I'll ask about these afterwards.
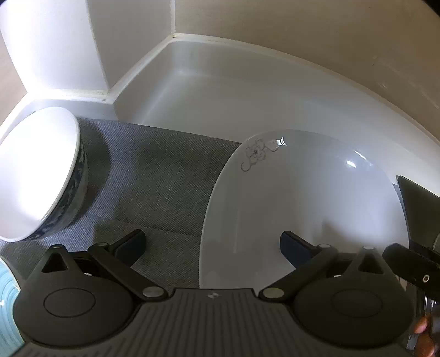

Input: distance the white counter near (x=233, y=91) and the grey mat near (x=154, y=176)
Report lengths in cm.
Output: Just about 15.5 cm.
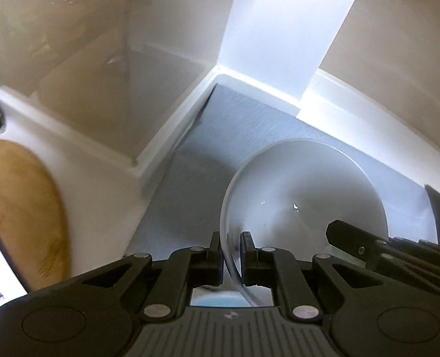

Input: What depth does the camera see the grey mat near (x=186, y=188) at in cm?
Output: 29.0 cm, roughly.
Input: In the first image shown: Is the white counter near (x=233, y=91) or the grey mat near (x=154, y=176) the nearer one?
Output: I'd say the grey mat.
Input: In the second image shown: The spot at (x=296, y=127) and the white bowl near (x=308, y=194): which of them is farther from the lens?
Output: My answer is the spot at (x=296, y=127).
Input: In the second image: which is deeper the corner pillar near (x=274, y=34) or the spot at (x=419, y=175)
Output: That would be the spot at (x=419, y=175).
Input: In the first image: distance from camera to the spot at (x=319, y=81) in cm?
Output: That's 22.8 cm.
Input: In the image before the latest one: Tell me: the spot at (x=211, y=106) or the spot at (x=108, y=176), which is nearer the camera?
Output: Should be the spot at (x=108, y=176).
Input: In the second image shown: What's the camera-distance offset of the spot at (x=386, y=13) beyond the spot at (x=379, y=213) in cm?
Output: 13.1 cm more distance.
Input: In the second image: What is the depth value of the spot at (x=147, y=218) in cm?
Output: 26.2 cm, roughly.
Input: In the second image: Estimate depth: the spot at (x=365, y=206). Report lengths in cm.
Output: 16.0 cm, roughly.
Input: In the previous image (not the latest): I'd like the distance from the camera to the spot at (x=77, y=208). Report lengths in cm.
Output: The depth is 13.2 cm.
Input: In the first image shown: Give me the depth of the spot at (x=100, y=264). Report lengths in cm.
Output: Estimated at 7.1 cm.
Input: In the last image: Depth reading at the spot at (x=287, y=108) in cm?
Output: About 35.9 cm.
